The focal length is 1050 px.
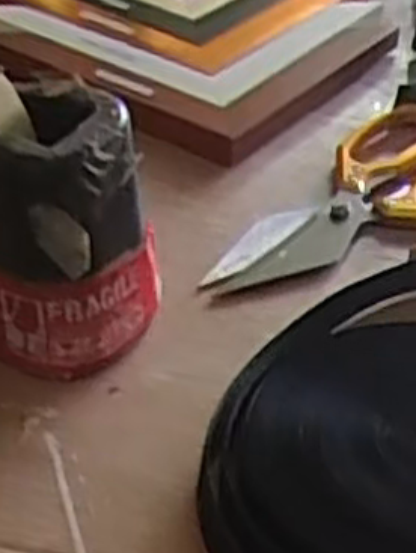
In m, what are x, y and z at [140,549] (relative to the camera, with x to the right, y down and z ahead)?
(-0.027, 0.107, 0.408)

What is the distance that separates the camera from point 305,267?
1.827 feet

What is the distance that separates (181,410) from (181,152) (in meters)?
0.205

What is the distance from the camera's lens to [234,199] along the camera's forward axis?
2.006 ft

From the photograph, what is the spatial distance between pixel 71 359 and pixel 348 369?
125mm

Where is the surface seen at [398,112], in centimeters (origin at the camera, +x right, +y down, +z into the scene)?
(11.8, -10.1, 66.1)

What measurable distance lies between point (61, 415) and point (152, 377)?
49 millimetres

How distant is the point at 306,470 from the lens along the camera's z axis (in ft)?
1.345

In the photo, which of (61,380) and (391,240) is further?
(391,240)

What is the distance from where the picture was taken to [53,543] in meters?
0.407

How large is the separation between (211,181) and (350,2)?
24.4 cm

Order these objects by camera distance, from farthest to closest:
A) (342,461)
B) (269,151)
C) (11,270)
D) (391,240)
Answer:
(269,151) > (391,240) > (11,270) > (342,461)

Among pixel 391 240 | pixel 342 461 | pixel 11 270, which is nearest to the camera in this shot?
pixel 342 461

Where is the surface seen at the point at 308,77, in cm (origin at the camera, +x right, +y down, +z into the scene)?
(6.4, -12.5, 68.7)

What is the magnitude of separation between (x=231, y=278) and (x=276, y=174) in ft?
0.391

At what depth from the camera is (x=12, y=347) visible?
0.481m

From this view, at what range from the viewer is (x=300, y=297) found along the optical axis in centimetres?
53.5

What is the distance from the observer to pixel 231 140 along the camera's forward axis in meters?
0.635

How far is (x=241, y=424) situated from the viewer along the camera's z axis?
0.429 meters

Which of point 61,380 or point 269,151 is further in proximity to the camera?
point 269,151

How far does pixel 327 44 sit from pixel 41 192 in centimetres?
34.1

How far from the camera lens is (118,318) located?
48.3 centimetres
